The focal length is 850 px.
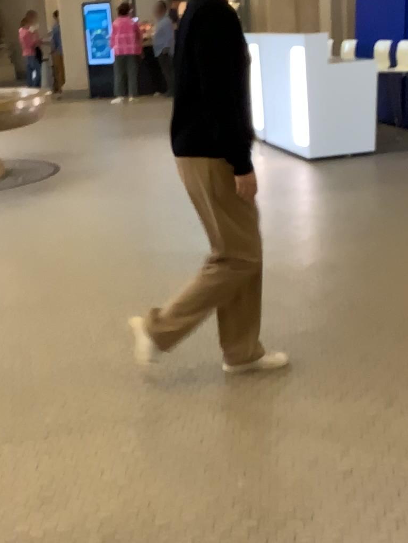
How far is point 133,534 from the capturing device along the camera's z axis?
2443 mm

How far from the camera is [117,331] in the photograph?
395 centimetres

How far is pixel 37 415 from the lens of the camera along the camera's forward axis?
10.4 feet

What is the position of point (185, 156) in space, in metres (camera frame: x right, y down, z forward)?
(-0.07, -0.41, 3.05)

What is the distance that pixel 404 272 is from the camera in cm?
458

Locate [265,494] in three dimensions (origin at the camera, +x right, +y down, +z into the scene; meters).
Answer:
(0.18, 0.66, 2.61)

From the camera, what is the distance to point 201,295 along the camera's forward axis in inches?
126

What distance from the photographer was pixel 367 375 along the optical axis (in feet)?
11.1

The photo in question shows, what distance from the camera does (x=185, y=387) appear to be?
333cm

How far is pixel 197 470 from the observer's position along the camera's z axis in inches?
108

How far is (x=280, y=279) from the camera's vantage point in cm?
458
